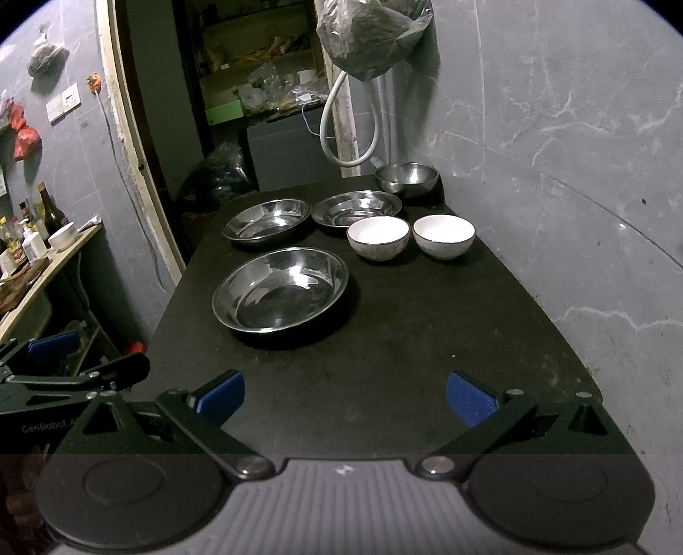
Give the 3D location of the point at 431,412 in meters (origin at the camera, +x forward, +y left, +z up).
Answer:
(0.246, -0.070, -0.098)

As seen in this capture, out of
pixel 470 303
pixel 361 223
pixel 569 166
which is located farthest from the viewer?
pixel 361 223

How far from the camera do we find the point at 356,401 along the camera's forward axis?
10.50 inches

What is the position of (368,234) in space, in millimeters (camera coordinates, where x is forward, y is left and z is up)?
(450, -29, 87)

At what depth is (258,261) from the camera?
42.6cm

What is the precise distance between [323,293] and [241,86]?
2.137 m

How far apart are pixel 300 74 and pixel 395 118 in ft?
4.995

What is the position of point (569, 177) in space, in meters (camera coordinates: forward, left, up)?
(0.236, -0.214, 0.113)

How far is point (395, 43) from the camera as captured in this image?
16.98 inches

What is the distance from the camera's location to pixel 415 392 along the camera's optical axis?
265 millimetres

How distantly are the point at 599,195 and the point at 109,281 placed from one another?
151.2 cm

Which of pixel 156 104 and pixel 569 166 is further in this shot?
pixel 156 104

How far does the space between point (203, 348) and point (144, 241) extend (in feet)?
3.129

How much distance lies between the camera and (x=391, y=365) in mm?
293

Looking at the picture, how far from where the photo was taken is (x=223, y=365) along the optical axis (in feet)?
1.042

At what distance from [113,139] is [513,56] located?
1.167 meters

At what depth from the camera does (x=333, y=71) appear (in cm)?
81.1

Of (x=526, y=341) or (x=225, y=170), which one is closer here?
(x=526, y=341)

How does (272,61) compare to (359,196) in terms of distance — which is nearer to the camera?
(359,196)

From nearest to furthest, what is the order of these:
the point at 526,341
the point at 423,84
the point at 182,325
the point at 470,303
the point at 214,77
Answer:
1. the point at 526,341
2. the point at 470,303
3. the point at 182,325
4. the point at 423,84
5. the point at 214,77

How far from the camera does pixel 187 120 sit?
176.1 centimetres

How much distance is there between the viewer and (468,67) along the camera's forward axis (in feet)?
1.131

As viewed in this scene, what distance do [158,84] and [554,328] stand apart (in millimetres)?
2383
